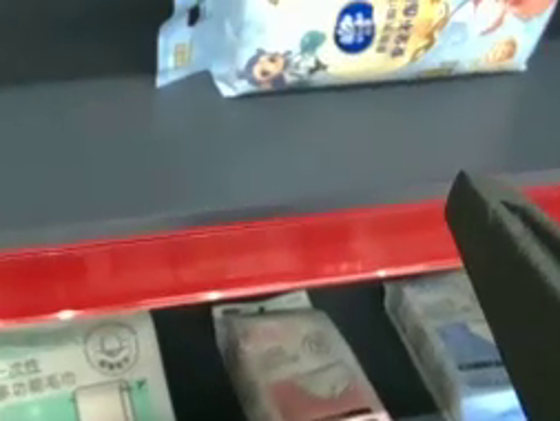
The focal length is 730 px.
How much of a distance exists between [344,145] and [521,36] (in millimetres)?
140

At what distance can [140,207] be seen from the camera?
1.205ft

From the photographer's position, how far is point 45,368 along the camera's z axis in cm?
65.4

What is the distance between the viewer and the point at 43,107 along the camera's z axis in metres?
0.429

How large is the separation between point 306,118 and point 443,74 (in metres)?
0.099

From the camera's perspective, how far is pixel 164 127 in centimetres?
42.4

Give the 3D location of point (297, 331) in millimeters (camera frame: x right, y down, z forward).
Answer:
(15, 129, 797)

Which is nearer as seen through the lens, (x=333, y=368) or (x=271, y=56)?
(x=271, y=56)

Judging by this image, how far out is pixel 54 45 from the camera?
0.488 m

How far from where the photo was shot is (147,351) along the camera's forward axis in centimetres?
68.7

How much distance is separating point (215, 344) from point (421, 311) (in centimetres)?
22.9

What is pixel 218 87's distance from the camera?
0.461 m

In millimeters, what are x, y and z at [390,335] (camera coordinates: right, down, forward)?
(119, 142, 866)

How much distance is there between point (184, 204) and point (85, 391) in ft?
1.158

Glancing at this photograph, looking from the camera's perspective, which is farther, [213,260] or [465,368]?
[465,368]

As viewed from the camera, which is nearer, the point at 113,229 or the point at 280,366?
the point at 113,229

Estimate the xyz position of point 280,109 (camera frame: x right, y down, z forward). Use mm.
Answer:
(-2, -61, 450)

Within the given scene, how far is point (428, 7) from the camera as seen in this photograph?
1.470ft

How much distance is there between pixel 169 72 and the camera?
1.493 feet

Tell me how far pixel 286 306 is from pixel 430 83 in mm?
398

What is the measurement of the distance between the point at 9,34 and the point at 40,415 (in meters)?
0.345
